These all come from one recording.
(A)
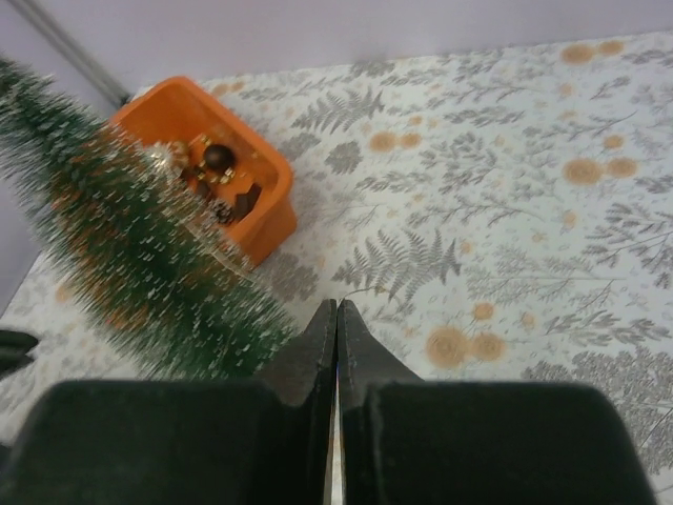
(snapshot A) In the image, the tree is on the left.
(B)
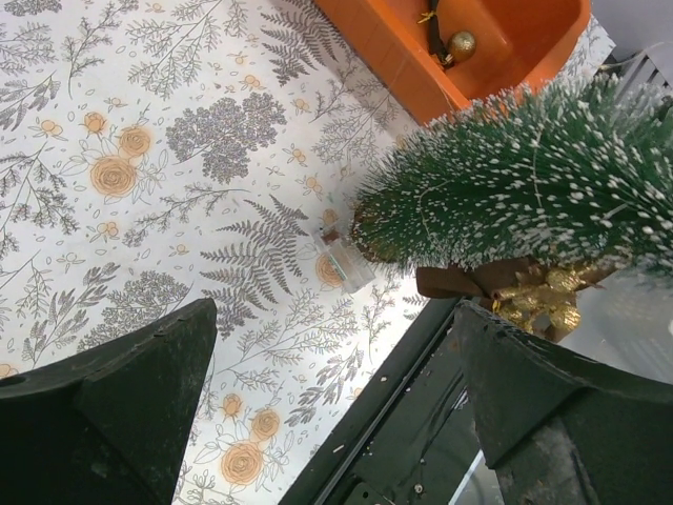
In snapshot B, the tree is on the right.
